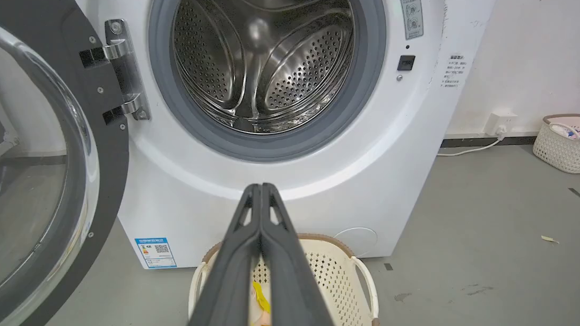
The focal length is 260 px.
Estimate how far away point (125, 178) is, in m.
0.387
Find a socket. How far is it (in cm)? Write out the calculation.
Location: (501, 117)
Edges: (494, 135), (507, 109)
Size in pixels = sqrt((507 - 494)**2 + (135 - 109)**2) = 29 px
Actual size ~ 11.9 cm
Distance from the camera = focal length * actual size / size in pixels = 260 * 11.9 / 29 = 106.7 cm
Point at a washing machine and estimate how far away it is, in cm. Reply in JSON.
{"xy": [127, 102], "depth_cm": 36.7}
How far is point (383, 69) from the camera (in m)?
0.384
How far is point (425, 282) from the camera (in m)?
0.608
